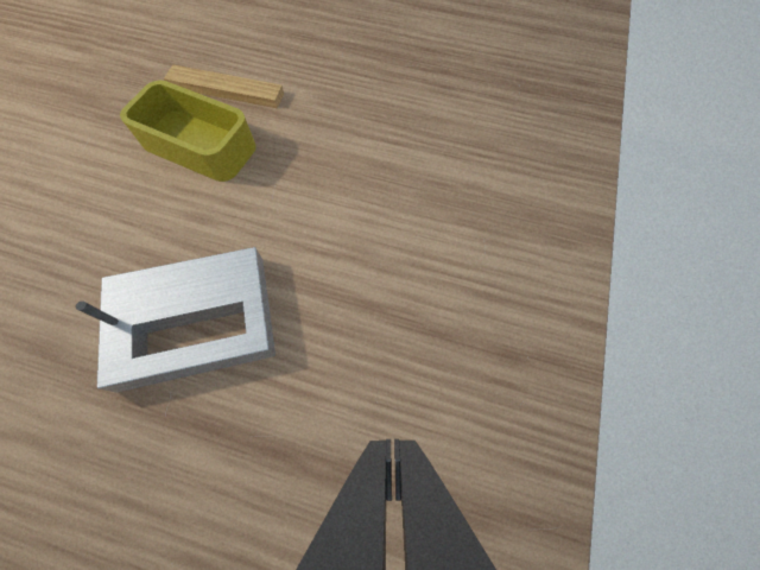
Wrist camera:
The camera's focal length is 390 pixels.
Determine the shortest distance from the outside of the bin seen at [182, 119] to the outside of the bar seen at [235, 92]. 2 cm
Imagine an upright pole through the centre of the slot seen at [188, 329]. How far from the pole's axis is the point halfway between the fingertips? 13 cm
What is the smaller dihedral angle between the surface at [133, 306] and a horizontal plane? 0°
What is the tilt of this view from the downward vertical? 23°
